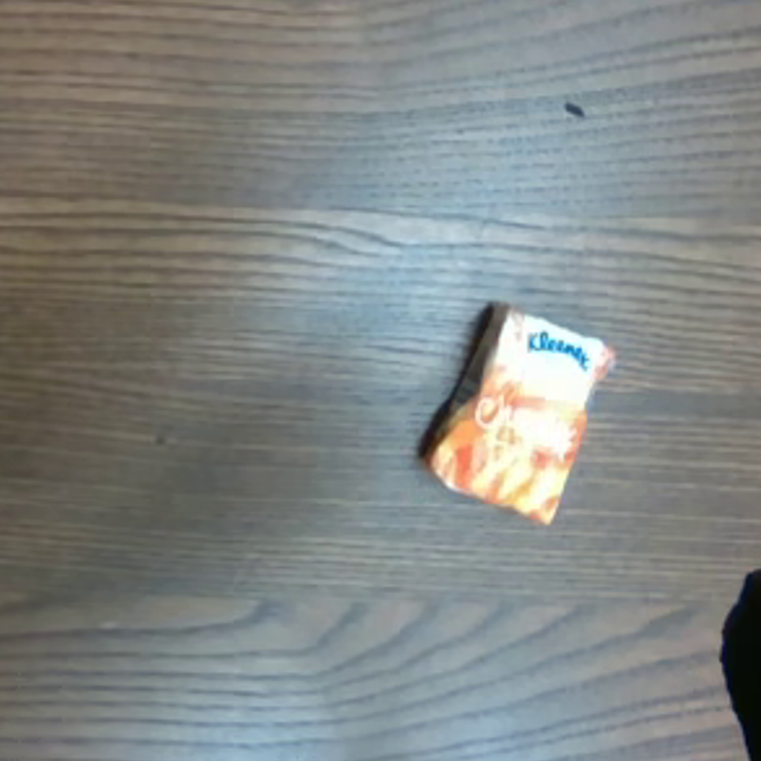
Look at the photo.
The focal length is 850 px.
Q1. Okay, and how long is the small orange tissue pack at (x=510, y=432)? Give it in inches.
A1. That's around 3 inches.

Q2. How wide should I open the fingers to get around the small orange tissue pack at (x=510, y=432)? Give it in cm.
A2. 5 centimeters, roughly.

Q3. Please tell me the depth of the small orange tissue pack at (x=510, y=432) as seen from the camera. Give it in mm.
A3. The small orange tissue pack at (x=510, y=432) sits about 324 millimeters away.

